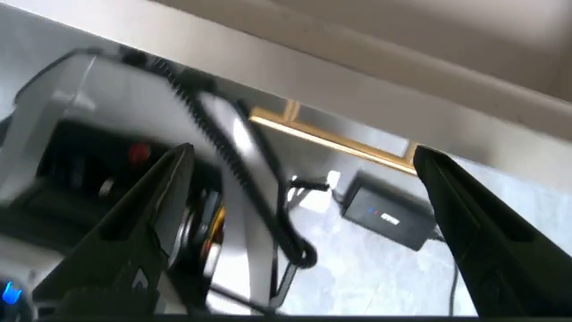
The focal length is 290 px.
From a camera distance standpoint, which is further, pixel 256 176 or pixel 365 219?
pixel 365 219

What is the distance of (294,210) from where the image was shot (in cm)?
67.5

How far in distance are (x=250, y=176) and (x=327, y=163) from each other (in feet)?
0.813

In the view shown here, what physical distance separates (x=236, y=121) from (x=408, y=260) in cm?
53.9

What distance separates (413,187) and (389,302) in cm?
31.7

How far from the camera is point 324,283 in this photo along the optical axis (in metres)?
0.735

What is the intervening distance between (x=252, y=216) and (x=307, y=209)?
0.254 m

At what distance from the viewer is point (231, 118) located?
394 mm

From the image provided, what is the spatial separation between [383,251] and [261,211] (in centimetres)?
38.8

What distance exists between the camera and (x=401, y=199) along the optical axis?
2.050 feet

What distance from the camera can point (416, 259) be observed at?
0.676 meters

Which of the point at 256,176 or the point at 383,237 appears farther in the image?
the point at 383,237

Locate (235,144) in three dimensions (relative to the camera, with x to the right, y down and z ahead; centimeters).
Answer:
(-6.6, -2.4, 40.2)

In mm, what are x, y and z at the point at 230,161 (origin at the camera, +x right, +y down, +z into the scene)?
(-74, 0, 406)

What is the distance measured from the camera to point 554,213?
67.5cm

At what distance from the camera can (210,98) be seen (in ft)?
1.264

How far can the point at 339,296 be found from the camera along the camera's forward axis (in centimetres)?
74.2

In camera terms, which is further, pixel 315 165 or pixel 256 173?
pixel 315 165

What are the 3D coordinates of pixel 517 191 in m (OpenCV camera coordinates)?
(0.534, 0.068, 0.655)

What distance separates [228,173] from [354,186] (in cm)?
31.8

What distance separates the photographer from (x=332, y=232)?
678mm
